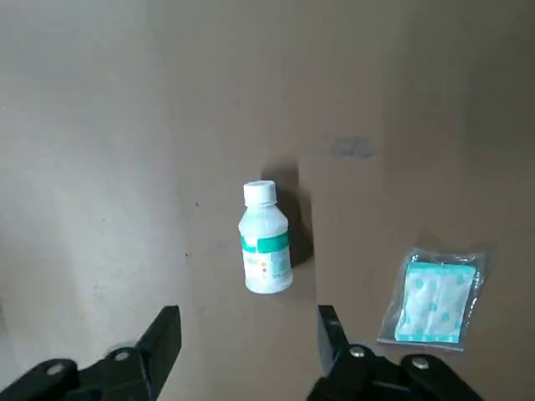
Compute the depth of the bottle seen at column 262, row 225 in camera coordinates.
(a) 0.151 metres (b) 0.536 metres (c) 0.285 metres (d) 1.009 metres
c
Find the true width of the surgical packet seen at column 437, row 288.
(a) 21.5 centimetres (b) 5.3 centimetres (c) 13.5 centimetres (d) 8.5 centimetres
d
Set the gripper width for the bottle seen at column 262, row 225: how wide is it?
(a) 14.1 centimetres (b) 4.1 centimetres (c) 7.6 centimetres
b
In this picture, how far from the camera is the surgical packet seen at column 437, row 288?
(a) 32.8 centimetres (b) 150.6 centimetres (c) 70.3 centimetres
a
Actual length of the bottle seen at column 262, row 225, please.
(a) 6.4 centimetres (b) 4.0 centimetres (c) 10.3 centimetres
c
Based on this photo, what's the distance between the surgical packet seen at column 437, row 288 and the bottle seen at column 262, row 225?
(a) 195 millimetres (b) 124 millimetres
a
